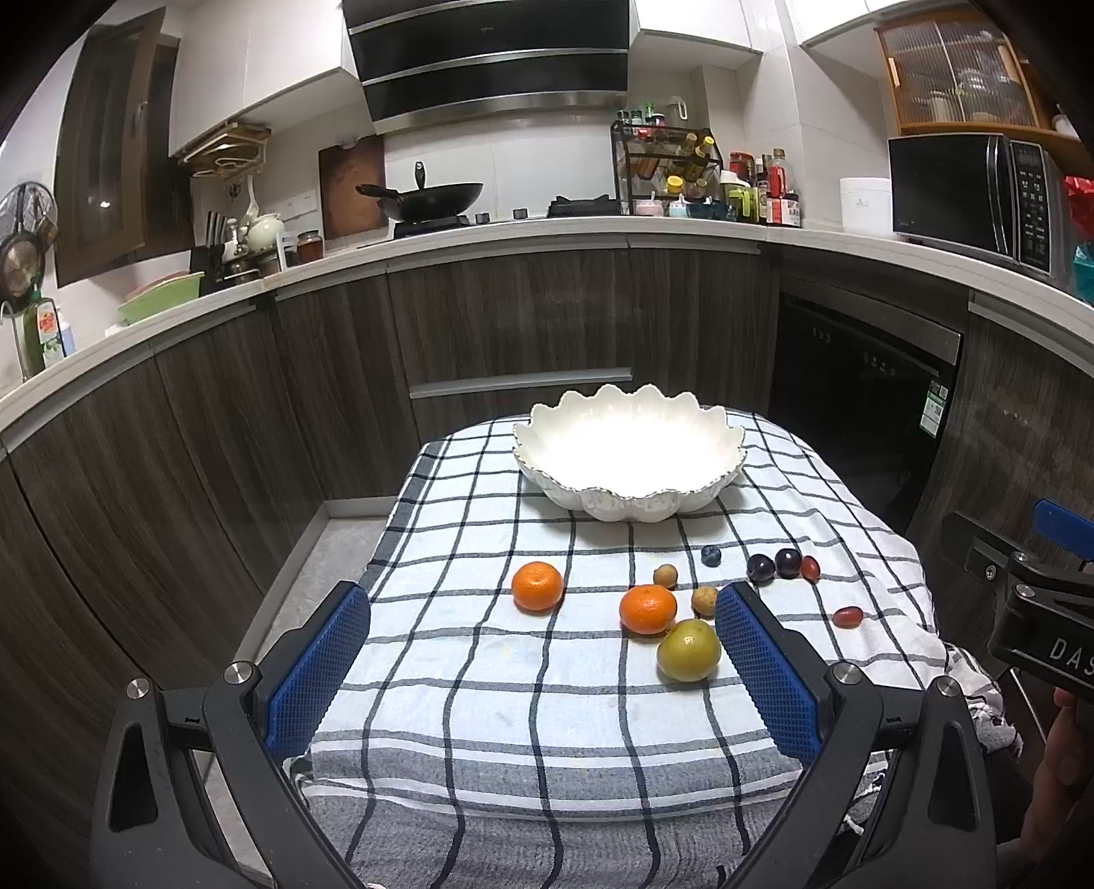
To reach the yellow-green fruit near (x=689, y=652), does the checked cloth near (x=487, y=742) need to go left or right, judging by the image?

right

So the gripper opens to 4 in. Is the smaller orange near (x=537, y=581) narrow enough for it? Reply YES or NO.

YES

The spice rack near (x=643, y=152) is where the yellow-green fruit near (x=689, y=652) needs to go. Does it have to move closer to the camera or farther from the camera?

farther

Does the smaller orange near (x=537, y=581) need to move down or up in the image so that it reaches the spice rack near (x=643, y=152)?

up

